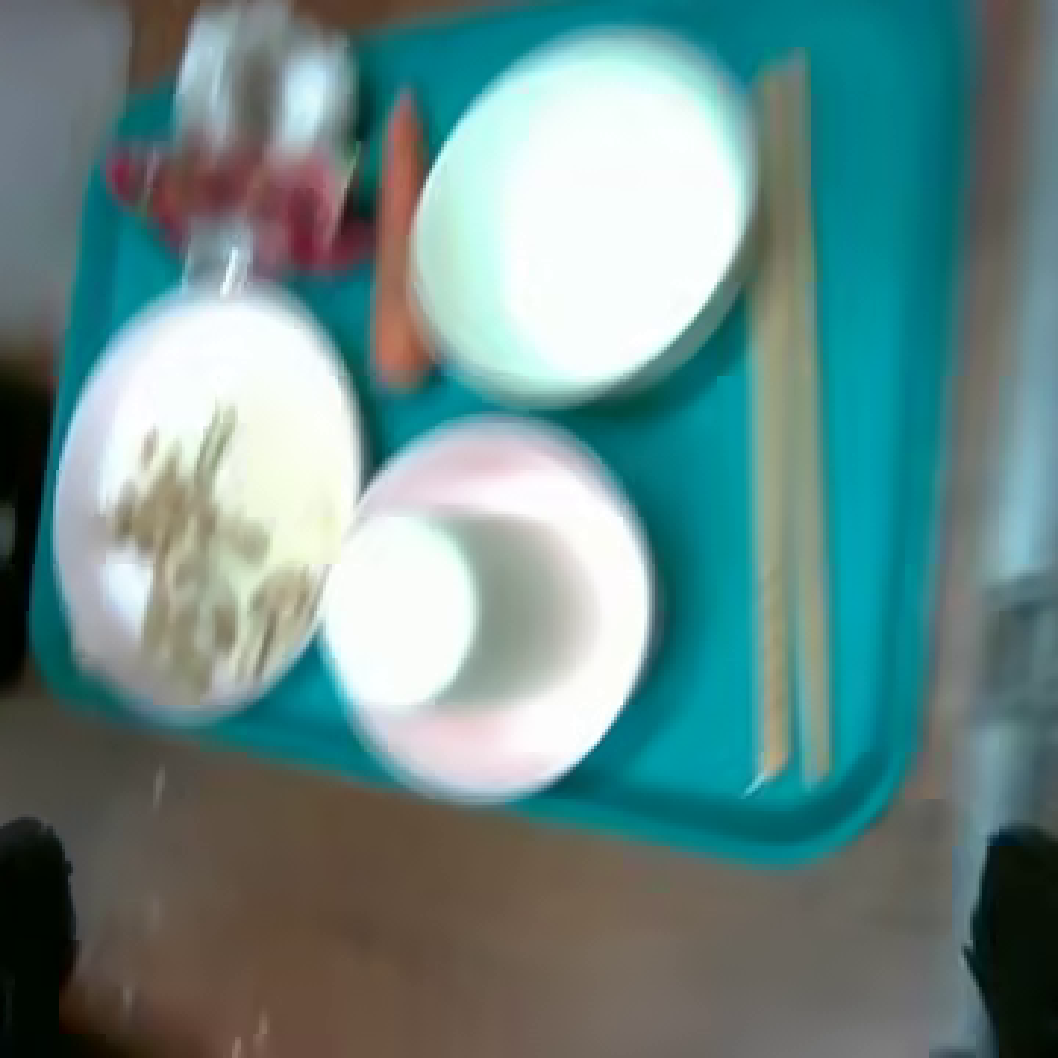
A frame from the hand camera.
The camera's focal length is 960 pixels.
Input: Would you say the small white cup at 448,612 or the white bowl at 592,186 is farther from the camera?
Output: I think the white bowl.
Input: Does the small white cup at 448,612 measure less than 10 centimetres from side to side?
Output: yes
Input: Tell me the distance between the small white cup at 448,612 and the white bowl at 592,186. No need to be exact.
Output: About 15 centimetres apart.
